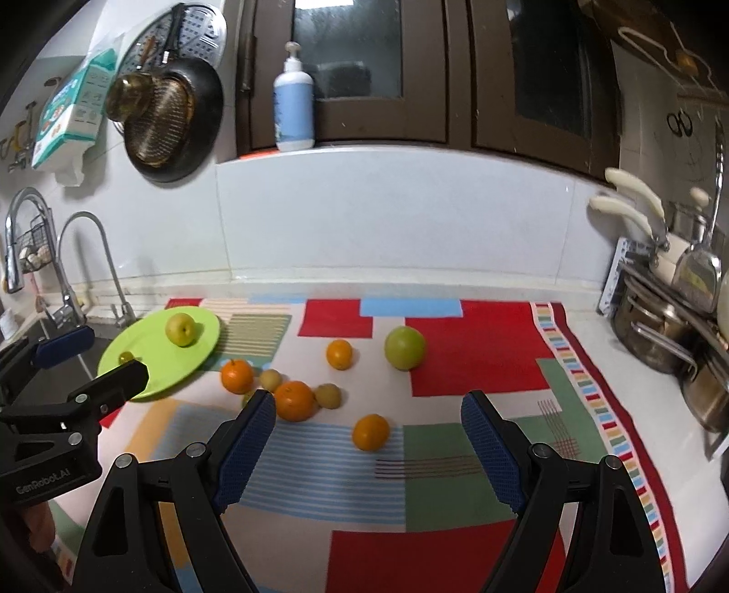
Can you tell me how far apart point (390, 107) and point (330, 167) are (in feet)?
0.50

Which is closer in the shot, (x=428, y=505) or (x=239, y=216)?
(x=428, y=505)

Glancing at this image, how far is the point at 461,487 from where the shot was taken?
0.20 meters

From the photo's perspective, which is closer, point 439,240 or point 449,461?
point 449,461

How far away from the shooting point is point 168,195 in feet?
1.22

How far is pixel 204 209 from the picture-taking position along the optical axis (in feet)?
1.28

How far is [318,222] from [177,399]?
0.32 metres

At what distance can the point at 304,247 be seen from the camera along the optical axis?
42.8 centimetres

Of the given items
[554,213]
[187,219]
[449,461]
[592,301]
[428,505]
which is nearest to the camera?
[428,505]

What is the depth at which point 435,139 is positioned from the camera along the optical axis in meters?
0.39

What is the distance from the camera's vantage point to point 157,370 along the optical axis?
300 millimetres

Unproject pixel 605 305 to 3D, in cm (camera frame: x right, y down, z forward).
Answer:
(46.7, -1.7, 40.9)

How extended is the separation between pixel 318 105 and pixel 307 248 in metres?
0.25

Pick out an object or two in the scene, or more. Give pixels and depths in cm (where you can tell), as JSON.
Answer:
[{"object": "yellow-green pear", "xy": [181, 329], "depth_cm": 33.1}, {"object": "green plate", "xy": [136, 355]}, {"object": "big green apple", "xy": [405, 347], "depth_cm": 30.8}]

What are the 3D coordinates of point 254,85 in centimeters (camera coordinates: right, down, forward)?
(-19.7, -39.3, 33.5)

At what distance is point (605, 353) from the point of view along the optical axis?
0.33 m

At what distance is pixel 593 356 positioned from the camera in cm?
32.7

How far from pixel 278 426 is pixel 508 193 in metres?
0.44
